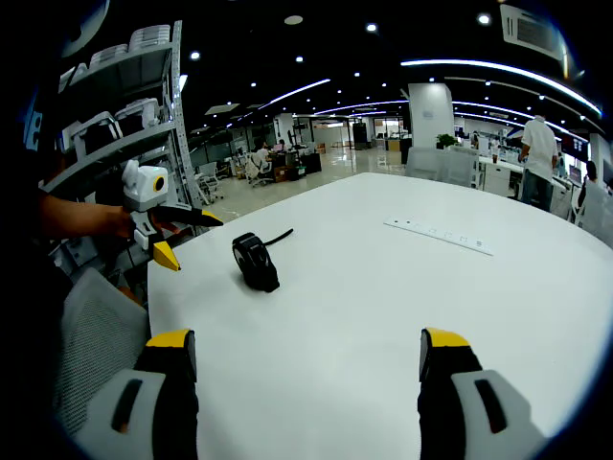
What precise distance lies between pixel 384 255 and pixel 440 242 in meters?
0.146

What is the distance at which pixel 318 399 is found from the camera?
0.163 meters

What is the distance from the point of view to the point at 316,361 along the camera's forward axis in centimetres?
20.8

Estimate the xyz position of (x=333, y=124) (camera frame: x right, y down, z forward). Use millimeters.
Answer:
(728, -3550, 5648)

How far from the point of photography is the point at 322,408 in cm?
15.2

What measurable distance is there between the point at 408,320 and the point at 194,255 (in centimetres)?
51.3

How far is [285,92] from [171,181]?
5.307m

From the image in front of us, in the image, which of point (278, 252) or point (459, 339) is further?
point (278, 252)

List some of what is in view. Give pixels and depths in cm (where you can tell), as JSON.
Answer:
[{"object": "mesh chair", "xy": [91, 344]}, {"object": "tape measure", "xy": [256, 260], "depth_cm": 32.1}]

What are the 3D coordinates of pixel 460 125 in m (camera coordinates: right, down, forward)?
(4.716, -3.532, 4.347)

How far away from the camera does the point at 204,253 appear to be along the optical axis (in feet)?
1.594

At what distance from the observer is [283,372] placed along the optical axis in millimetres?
198

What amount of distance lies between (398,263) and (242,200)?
3.882 m

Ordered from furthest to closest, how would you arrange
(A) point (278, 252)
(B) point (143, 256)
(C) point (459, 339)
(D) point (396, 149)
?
(D) point (396, 149) → (B) point (143, 256) → (A) point (278, 252) → (C) point (459, 339)

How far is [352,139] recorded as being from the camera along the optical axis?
5.530 metres

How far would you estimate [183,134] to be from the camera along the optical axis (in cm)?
79.0

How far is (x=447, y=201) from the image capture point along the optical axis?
1.958 feet

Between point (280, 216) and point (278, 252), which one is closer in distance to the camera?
point (278, 252)
